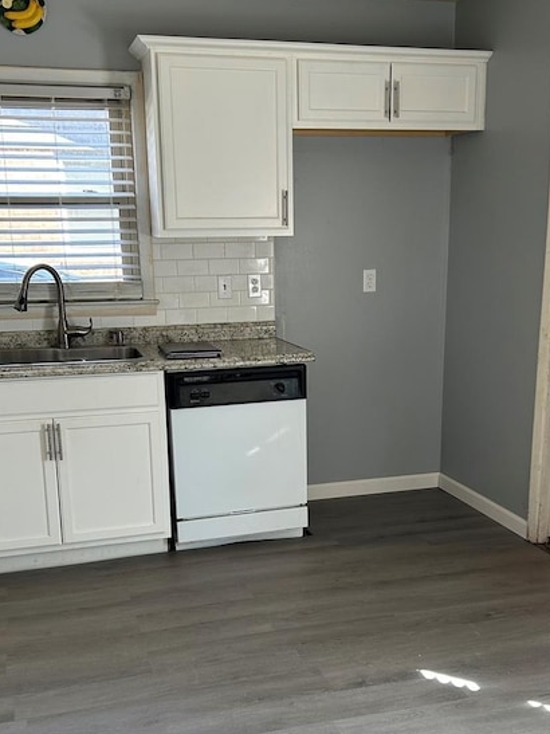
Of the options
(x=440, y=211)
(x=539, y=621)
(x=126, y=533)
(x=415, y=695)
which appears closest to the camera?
(x=415, y=695)

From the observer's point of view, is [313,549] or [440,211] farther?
[440,211]

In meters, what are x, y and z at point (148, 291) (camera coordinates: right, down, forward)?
(-0.62, -0.36, 4.12)

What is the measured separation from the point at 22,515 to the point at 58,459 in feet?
0.94

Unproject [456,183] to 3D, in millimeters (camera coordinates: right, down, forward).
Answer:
(955, -957, 4483)

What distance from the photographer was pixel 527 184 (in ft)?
12.6

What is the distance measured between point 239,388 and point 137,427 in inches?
18.9

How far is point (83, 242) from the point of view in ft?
13.3

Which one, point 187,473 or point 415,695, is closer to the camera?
point 415,695

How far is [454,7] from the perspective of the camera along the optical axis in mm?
4436

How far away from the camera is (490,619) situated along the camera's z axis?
10.1 ft

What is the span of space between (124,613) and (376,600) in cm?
100

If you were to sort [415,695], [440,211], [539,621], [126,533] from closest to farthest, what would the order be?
[415,695]
[539,621]
[126,533]
[440,211]

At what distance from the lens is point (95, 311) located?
404 centimetres

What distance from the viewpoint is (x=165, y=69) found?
368 cm

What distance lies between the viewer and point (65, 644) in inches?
115

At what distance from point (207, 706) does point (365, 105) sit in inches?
109

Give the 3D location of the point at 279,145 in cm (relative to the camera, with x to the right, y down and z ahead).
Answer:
(2, -99, 386)

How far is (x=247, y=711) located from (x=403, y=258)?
2.72 m

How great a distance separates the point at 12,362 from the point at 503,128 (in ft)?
8.34

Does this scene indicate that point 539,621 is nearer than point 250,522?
Yes

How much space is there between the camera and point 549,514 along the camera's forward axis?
382cm

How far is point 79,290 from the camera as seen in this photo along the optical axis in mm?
4047
